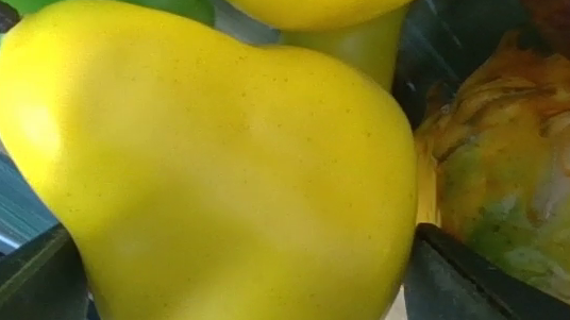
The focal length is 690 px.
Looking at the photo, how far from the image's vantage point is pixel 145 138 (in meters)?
0.106

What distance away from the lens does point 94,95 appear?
0.104 m

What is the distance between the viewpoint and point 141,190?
4.26 inches

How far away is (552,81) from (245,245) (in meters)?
0.068

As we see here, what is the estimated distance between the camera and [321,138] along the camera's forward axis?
4.63 inches

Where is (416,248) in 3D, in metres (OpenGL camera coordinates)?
(0.026, -0.017, -0.138)

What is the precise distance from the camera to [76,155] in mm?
105

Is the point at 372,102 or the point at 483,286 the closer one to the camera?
the point at 483,286

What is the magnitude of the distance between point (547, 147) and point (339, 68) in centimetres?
4.0

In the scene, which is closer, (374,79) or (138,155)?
(138,155)

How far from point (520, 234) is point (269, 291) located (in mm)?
48

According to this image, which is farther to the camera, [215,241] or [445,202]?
[445,202]

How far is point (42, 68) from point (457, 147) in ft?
0.269

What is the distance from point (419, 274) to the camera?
0.436 ft

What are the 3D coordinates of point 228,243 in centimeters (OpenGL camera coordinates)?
(-0.9, -1.4, -11.2)

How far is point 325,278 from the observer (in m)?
0.117

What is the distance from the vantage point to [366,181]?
0.395ft

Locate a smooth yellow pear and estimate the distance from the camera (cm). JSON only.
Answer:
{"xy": [211, 174], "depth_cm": 10.9}
